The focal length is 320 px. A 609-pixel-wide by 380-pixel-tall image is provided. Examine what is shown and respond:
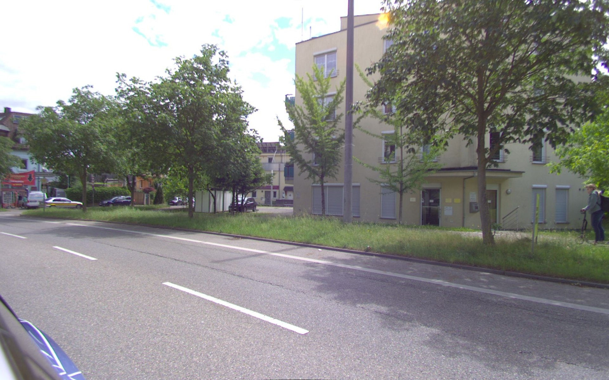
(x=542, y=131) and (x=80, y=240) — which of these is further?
(x=80, y=240)

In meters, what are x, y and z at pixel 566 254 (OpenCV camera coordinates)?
(5.64, 1.35, 6.69)

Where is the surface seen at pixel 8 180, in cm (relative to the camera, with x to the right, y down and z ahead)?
(-3684, -102, 3998)

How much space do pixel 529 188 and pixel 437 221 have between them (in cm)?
572

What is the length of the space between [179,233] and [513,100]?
12006 millimetres

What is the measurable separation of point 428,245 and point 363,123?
41.5 feet

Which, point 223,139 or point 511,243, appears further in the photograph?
point 223,139

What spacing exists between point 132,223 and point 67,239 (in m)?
6.33

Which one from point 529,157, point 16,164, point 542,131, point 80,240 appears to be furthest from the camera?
point 16,164

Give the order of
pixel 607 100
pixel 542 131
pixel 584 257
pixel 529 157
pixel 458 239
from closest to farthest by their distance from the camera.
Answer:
pixel 607 100 → pixel 584 257 → pixel 542 131 → pixel 458 239 → pixel 529 157

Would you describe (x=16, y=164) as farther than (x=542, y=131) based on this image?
Yes

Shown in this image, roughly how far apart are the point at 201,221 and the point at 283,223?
4.61 metres

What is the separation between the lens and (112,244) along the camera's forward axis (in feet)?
30.9

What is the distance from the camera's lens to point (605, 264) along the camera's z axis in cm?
615

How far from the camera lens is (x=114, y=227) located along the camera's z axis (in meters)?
15.7

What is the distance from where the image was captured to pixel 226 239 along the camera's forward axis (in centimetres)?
1138

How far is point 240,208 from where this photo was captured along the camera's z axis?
29.5m

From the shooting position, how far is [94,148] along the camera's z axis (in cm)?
2142

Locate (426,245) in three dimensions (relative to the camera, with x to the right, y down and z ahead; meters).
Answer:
(3.38, 1.48, 8.46)

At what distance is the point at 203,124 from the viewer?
598 inches

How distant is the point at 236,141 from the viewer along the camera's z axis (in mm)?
14604

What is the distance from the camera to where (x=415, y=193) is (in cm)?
1809

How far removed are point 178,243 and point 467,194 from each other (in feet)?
47.4
